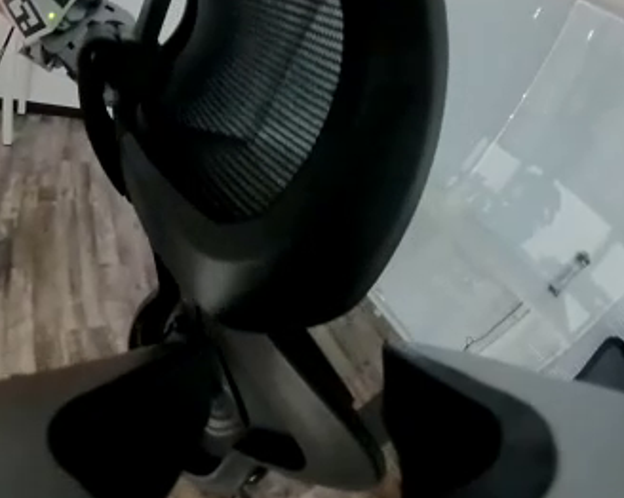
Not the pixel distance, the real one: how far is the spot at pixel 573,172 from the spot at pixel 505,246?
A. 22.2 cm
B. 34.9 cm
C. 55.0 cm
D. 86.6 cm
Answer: C. 55.0 cm
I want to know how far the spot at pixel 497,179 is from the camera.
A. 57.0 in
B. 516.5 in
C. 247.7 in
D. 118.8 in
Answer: A. 57.0 in
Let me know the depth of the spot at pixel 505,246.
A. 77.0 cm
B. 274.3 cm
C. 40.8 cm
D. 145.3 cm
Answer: D. 145.3 cm
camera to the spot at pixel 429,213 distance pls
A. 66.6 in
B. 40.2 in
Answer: A. 66.6 in
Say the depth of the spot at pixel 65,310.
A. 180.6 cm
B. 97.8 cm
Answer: B. 97.8 cm
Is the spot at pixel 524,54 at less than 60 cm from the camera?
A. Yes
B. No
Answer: B. No
